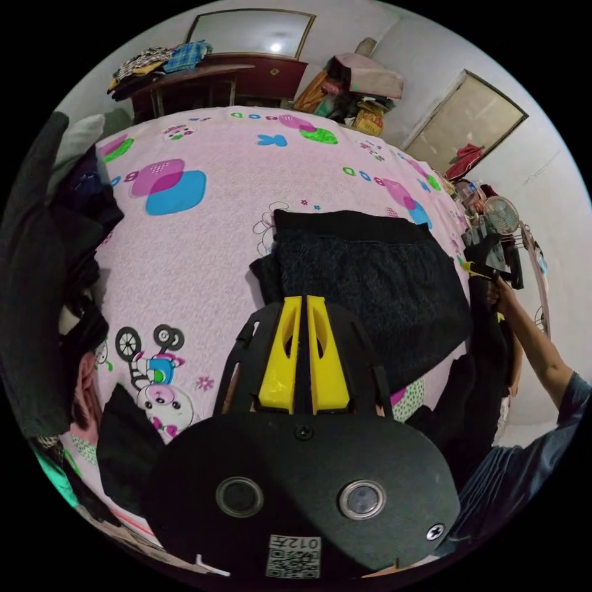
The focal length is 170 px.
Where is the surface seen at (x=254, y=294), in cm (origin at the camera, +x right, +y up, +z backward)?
(-7.0, 1.0, -26.7)

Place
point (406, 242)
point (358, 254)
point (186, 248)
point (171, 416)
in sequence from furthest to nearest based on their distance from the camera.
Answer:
point (406, 242)
point (358, 254)
point (186, 248)
point (171, 416)

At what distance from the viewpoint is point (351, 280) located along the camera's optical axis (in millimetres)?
283

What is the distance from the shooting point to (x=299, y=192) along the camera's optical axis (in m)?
0.341

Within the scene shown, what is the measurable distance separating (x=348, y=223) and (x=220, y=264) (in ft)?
0.859

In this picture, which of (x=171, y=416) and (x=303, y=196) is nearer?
(x=171, y=416)

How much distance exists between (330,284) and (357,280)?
0.057 meters

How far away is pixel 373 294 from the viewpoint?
290 millimetres

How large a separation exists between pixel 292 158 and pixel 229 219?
0.265 metres

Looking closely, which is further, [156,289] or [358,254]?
[358,254]

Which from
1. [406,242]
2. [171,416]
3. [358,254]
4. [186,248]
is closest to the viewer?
[171,416]

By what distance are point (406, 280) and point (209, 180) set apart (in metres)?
0.479

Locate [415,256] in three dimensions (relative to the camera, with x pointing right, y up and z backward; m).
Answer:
(0.295, 0.112, -0.368)

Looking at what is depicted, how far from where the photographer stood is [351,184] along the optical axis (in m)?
0.402

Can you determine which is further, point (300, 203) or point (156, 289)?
point (300, 203)

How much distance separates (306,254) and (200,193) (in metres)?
0.257

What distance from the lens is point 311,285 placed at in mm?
259

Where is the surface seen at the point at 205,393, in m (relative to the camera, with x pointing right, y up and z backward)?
(-0.138, -0.137, -0.212)

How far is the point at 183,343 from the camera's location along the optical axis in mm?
220

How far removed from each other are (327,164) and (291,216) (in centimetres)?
26.1

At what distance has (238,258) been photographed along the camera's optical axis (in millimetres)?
272

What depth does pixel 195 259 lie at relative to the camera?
0.825 feet

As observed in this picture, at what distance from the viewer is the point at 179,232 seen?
25.2cm
